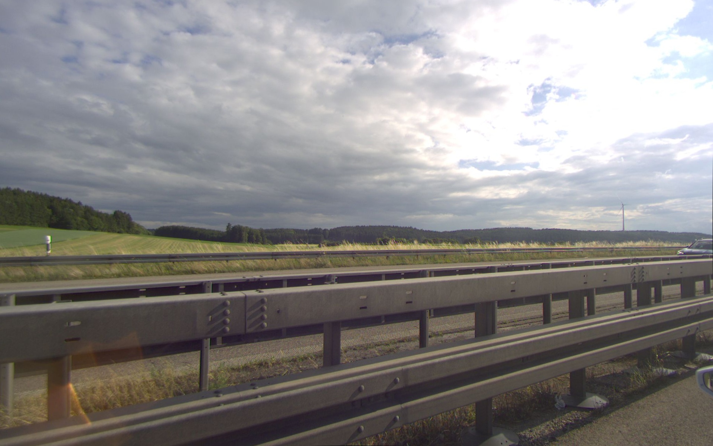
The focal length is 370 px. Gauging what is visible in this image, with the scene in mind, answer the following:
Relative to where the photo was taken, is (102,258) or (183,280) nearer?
(183,280)

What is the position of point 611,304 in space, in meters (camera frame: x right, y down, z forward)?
(6.04, 1.81, 8.74)

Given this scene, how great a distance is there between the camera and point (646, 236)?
111ft

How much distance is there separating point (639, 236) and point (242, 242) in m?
36.1

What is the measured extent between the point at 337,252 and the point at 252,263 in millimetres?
4081

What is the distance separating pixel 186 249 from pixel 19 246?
5081 mm

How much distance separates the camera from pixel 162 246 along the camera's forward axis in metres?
14.6

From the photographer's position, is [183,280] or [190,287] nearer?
[190,287]

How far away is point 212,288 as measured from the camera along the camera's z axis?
9684 mm

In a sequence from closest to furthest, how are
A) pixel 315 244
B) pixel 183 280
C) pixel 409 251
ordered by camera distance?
1. pixel 183 280
2. pixel 315 244
3. pixel 409 251

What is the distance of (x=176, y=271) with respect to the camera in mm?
13609

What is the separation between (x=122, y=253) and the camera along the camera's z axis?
13.2 meters

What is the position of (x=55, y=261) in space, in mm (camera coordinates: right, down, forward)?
(-10113, 1130, 12189)

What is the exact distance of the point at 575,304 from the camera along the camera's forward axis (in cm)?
853

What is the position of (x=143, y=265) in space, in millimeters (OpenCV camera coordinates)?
(-7917, 1407, 13427)

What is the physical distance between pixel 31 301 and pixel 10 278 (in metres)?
5.12

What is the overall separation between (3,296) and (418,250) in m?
16.4

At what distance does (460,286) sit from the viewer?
10738 mm

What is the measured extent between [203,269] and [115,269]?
9.34 feet

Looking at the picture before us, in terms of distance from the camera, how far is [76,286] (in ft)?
31.8

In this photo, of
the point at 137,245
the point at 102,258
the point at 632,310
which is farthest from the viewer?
the point at 137,245

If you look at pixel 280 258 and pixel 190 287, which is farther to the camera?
pixel 280 258

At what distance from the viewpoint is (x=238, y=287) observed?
9.92 meters
